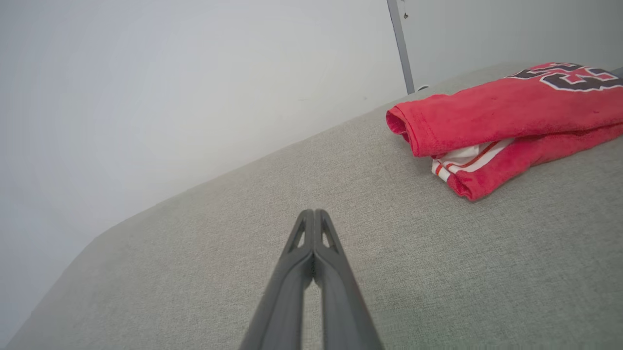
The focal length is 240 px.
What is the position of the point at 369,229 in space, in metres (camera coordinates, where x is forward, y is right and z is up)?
(0.227, 0.056, -0.053)

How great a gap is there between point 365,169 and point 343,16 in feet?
1.303

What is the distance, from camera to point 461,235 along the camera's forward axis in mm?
188

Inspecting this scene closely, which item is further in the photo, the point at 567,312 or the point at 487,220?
the point at 487,220

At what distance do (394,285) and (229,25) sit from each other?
22.53 inches

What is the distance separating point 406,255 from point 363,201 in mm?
74

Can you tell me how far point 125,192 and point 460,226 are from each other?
80.9 centimetres

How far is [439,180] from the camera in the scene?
23.6 centimetres

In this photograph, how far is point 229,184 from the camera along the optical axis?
42.8 centimetres

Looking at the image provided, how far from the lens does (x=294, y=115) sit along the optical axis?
0.635m

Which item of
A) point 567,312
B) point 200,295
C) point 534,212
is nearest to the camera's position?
point 567,312

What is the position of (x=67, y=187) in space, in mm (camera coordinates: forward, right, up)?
(639, -674, -39)

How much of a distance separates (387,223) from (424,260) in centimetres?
4.6

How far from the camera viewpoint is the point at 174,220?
42.1 centimetres

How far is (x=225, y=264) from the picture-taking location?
0.904 feet

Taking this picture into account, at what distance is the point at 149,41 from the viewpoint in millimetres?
516

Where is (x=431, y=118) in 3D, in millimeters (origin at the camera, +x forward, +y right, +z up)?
(232, 118, 53)

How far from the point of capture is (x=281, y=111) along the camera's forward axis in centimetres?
62.6

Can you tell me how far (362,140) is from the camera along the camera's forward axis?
0.348m

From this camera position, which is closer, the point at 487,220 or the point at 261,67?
the point at 487,220

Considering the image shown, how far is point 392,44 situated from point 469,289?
0.539 metres

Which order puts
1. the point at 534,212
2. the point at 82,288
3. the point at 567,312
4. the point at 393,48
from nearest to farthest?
the point at 567,312 → the point at 534,212 → the point at 82,288 → the point at 393,48

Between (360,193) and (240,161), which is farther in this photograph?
(240,161)
